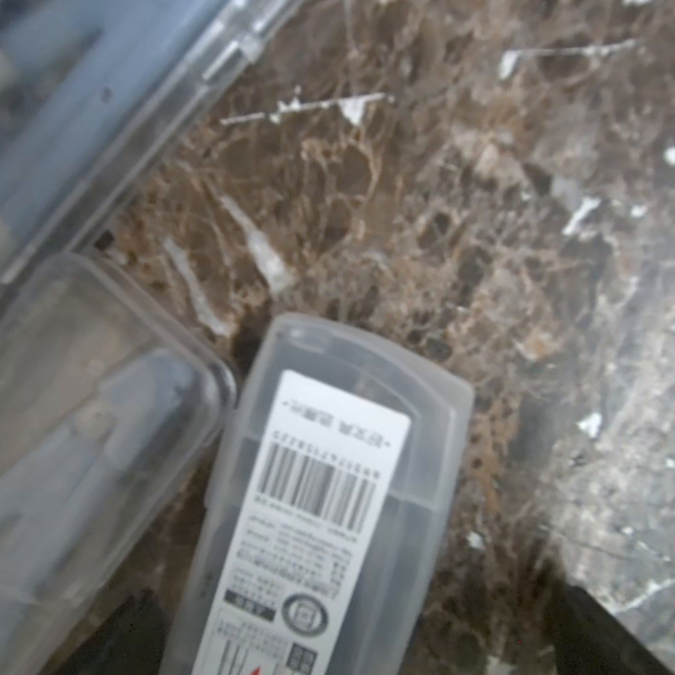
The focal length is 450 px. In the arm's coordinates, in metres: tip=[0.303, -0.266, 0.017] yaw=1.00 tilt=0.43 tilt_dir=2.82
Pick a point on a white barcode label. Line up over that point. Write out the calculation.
White barcode label: pixel (323, 507)
Spot straight below the gripper: (357, 613)
Error right in the picture: about -0.004 m
Error up in the picture: about 0.026 m
Picture right, in the arm's axes = (cos(yaw), sin(yaw)) = (cos(1.00), sin(1.00)) = (0.540, 0.841)
Picture up, in the arm's axes = (-sin(yaw), cos(yaw)) = (-0.841, 0.540)
Move = error right * picture right + error up * picture up = -0.004 * (0.540, 0.841) + 0.026 * (-0.841, 0.540) = (-0.024, 0.011) m
New position = tip + move = (0.303, -0.266) + (-0.024, 0.011) = (0.279, -0.255) m
Length of the move = sqrt((-0.024)^2 + 0.011^2) = 0.026 m
Lined up to begin with (within 0.02 m)? 0.026 >= 0.02, so no
